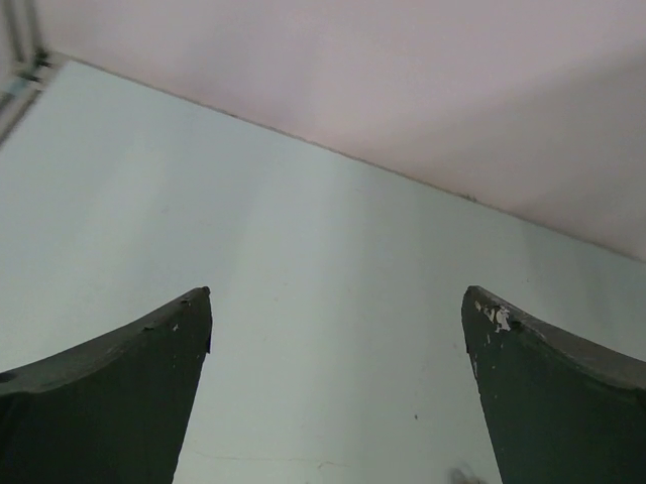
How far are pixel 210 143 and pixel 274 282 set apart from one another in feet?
0.653

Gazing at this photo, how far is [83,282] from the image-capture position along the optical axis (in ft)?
1.321

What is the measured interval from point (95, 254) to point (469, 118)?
46.5 cm

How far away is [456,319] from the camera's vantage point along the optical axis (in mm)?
532

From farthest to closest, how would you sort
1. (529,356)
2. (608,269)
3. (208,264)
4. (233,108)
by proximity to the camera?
(608,269)
(233,108)
(208,264)
(529,356)

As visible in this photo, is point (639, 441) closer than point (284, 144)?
Yes

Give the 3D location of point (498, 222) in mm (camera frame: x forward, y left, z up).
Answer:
(663, -272, 30)

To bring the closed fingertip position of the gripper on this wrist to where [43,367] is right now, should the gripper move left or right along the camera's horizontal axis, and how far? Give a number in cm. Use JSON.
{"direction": "left", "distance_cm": 5.7}

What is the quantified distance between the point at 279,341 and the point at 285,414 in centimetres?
7.1

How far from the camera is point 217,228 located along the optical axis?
1.583 ft

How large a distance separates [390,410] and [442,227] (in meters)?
0.277

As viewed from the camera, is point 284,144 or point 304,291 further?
point 284,144

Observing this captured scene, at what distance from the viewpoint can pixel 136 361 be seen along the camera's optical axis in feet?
0.314

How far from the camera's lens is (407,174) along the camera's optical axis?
2.124 feet

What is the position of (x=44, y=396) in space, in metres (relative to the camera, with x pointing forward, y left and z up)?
(0.067, 0.042, -0.024)

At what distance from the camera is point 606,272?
0.696 metres

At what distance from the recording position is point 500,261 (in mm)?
616

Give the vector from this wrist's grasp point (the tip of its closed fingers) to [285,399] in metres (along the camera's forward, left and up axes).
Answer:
(0.261, 0.040, -0.130)

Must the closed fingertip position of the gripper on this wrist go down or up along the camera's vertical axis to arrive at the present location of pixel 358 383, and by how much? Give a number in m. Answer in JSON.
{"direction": "down", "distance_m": 0.126}

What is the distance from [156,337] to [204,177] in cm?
42.8

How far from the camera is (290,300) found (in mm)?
466

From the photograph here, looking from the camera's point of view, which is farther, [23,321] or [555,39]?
[555,39]

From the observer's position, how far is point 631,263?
736mm

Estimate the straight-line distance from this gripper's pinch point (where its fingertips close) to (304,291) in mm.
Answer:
332

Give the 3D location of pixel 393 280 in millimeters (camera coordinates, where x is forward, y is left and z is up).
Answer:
(529, -86, -48)

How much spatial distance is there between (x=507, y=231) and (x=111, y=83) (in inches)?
22.97

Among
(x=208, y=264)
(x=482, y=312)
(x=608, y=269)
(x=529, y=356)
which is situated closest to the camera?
(x=529, y=356)
